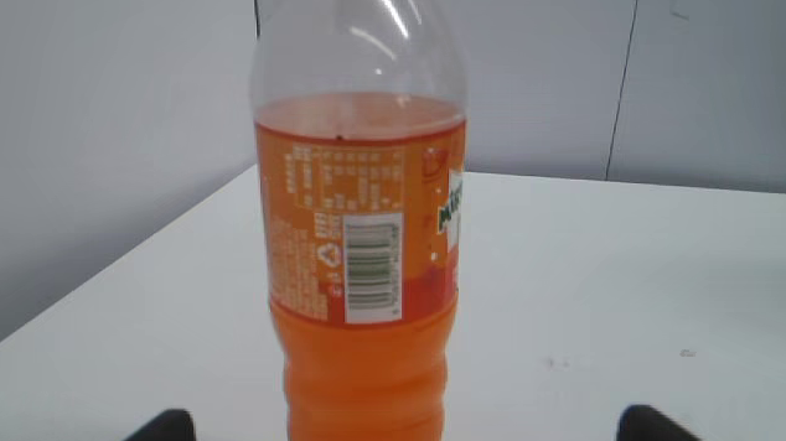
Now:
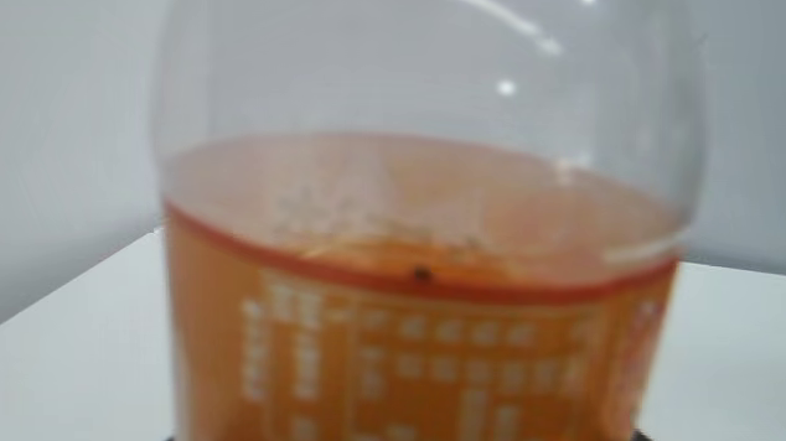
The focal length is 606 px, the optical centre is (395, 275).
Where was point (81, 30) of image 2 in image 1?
[151, 13]
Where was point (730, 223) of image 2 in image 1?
[717, 154]
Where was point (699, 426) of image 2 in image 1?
[650, 309]
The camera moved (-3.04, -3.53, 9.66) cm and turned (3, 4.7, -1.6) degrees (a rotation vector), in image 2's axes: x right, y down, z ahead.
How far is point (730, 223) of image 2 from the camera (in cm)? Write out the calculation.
In image 1: (717, 154)
Lens distortion: small
Without the rotation = (717, 154) rotated by (-3, -4.7, 1.6) degrees = (656, 199)
Disparity in x = 656 − 730 = -74 px
Pixels from centre = 656 − 395 = 261 px
Depth = (focal length × move right − pixels from centre × move ahead) ÷ disparity = (606 × (-3.04) − 261 × 9.66) ÷ (-74) = (-1842.24 − 2521.26) ÷ (-74) = -4363.5 ÷ (-74) = 59.0 cm
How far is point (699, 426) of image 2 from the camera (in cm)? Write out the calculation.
In image 1: (650, 309)
Lens distortion: small
Without the rotation = (650, 309) rotated by (-3, -4.7, 1.6) degrees = (593, 346)
Disparity in x = 593 − 699 = -106 px
Pixels from centre = 593 − 395 = 198 px
Depth = (focal length × move right − pixels from centre × move ahead) ÷ disparity = (606 × (-3.04) − 198 × 9.66) ÷ (-106) = (-1842.24 − 1912.68) ÷ (-106) = -3754.92 ÷ (-106) = 35.4 cm
